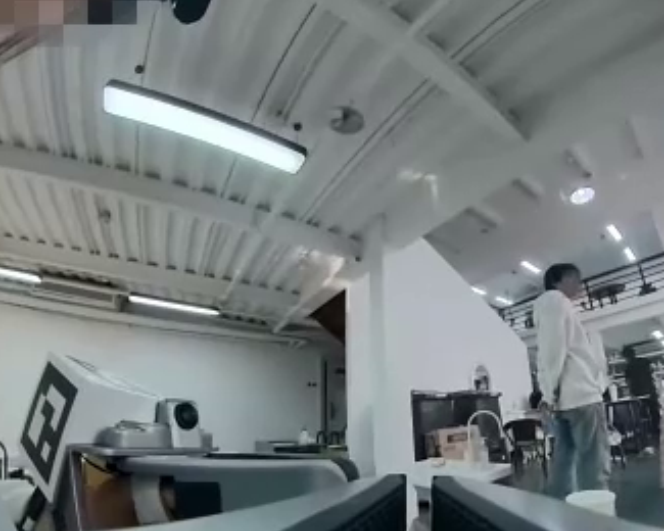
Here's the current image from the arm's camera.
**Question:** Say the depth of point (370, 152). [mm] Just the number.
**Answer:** 2244

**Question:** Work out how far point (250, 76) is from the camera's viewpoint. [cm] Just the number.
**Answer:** 178.2

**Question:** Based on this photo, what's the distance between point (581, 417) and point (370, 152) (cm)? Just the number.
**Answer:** 215.1

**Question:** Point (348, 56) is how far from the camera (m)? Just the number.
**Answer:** 1.618

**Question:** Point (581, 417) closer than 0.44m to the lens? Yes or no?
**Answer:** no

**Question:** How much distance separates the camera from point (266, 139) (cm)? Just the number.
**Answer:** 179.4

